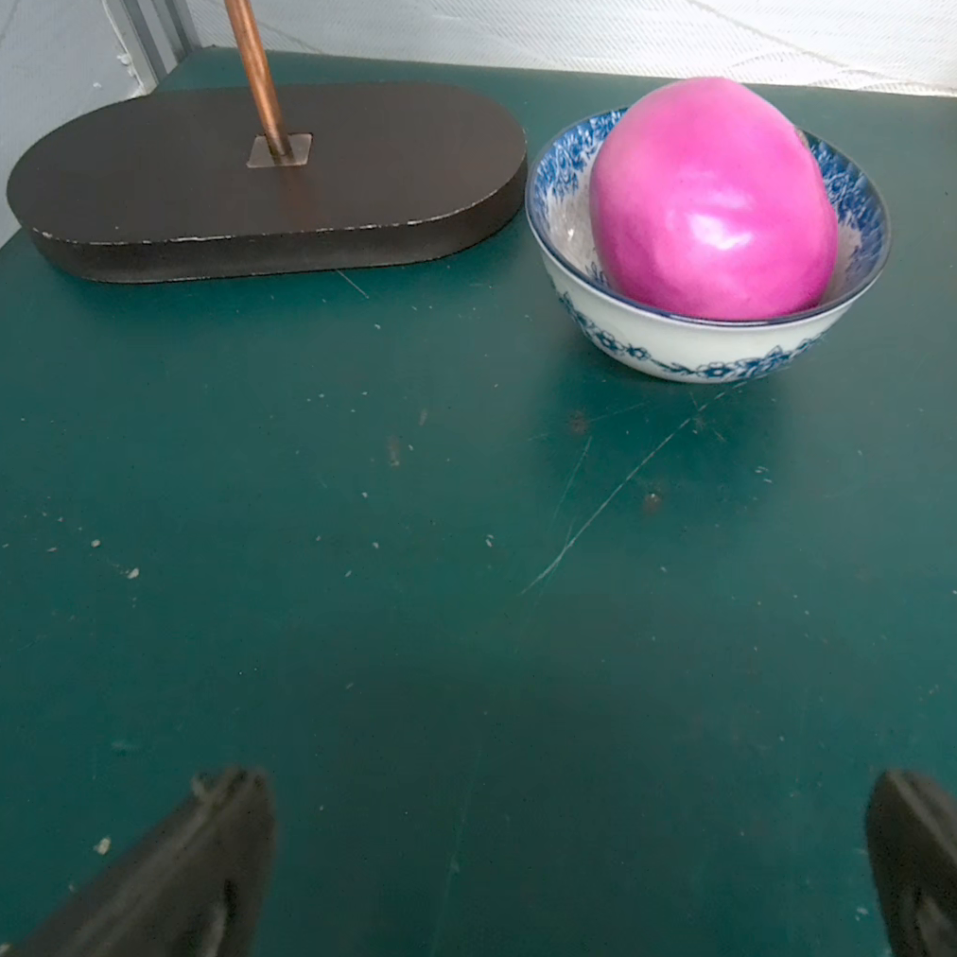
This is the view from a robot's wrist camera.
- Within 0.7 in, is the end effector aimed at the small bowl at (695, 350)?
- No.
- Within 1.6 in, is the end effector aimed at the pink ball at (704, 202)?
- No.
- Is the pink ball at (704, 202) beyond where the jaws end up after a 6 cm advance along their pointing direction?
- Yes.
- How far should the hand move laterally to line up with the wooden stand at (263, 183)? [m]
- 0.129 m to the left.
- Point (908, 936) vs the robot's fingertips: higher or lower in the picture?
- Lower.
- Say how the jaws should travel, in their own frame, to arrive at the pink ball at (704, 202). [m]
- 0.036 m to the right, then 0.065 m up, then 0.120 m forward.
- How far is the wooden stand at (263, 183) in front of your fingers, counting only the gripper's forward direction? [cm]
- Approximately 22.2 cm.
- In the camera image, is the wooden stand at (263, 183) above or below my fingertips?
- Above.
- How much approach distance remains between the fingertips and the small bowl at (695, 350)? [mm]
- Approximately 112 mm.
